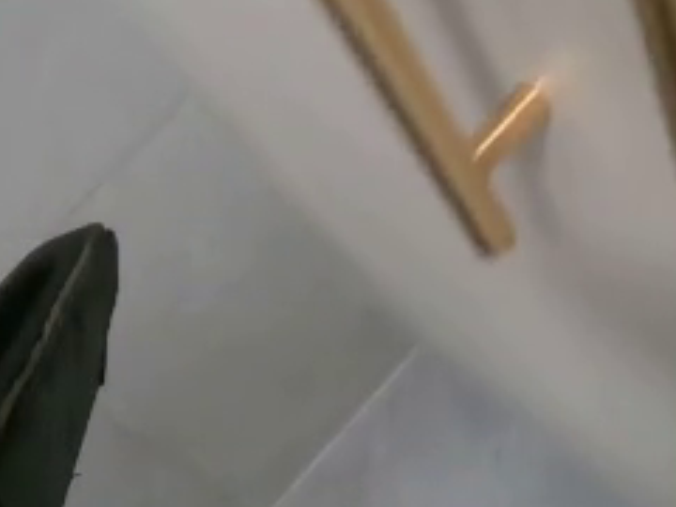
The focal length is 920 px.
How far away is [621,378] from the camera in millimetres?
382

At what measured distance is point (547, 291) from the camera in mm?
353

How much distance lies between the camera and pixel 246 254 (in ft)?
2.299

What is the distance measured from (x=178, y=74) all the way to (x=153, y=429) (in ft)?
0.971

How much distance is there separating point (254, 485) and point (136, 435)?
0.515ft

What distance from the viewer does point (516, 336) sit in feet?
1.528

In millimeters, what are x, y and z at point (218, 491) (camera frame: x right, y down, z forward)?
(-104, 210, 823)

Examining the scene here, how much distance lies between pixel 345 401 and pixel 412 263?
13.79 inches

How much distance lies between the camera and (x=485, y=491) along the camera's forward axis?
794 mm

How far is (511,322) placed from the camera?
45.3 centimetres

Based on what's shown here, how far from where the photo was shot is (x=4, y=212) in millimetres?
578

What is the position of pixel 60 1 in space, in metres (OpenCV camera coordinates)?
(-0.154, -0.141, 0.533)

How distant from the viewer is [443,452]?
2.735ft

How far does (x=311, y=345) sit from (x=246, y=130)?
0.247 metres

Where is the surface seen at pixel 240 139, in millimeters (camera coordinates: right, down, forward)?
(-65, -77, 637)

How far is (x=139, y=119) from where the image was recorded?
596 millimetres
